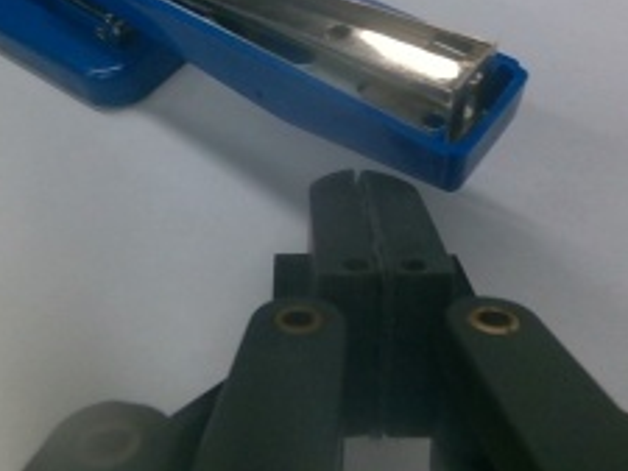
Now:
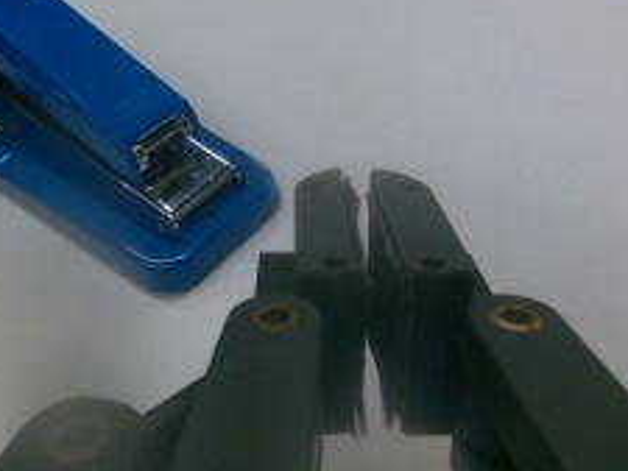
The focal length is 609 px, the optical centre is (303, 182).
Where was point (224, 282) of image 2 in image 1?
[173, 95]
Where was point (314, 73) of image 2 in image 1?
out of view
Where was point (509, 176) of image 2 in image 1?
out of view
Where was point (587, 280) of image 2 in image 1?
[559, 87]
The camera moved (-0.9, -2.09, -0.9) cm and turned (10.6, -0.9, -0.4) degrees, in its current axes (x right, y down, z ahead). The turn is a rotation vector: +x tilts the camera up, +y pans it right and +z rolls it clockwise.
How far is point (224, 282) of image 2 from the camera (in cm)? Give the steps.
Same point in image 1: (173, 95)
Lens distortion: small
Without the rotation = (173, 95) rotated by (-10.6, 0.9, 0.4) degrees = (184, 208)
Parallax in y = 208 − 282 = -74 px
Pixels from centre = 208 − 182 = 26 px
Depth = (focal length × move down − pixels from centre × move ahead) ÷ parallax = (609 × (-2.09) − 26 × (-0.9)) ÷ (-74) = (-1272.81 − (-23.4)) ÷ (-74) = -1249.41 ÷ (-74) = 16.9 cm
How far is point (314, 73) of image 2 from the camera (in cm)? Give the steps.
Same point in image 1: out of view, so can't triangulate
Depth ≈ 23.0 cm
